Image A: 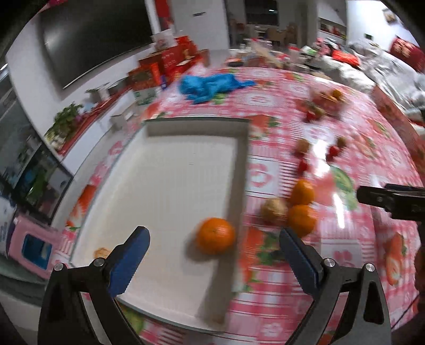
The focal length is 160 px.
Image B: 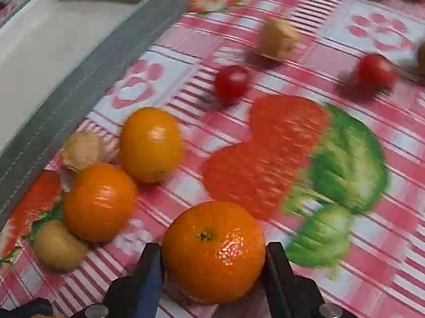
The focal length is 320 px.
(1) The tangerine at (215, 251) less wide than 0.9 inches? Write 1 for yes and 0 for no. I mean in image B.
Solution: 0
